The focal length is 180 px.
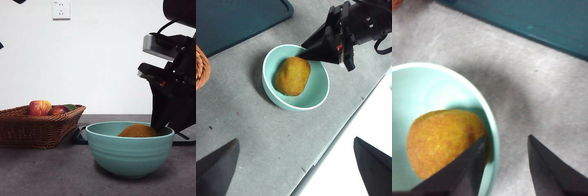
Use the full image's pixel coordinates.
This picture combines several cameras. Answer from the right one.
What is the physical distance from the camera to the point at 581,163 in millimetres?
145

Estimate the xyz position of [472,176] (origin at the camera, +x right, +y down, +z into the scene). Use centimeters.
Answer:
(-0.8, 3.8, 9.1)

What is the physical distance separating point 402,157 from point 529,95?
0.416ft

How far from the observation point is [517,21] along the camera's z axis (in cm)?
17.1

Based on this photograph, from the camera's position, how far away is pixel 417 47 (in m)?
0.201

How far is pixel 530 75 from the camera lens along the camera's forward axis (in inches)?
6.54

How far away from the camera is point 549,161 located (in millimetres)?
85

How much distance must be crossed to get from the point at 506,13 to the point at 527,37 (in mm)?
32

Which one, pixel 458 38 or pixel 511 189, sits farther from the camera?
pixel 458 38

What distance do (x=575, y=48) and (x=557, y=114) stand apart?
5.9 cm

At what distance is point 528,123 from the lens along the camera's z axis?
161mm

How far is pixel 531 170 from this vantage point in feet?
0.359

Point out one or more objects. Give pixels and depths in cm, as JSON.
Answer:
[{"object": "dark teal plate", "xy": [555, 25], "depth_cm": 16.3}, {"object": "brown-orange fruit", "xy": [441, 141], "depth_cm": 11.5}, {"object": "mint-teal bowl", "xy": [401, 89], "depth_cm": 14.9}]

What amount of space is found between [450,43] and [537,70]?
0.304 ft

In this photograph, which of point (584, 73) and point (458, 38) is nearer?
point (584, 73)

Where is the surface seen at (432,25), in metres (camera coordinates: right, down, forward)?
(-0.060, -0.076, 0.201)

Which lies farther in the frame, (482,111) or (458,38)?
(458,38)

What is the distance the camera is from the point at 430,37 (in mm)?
199
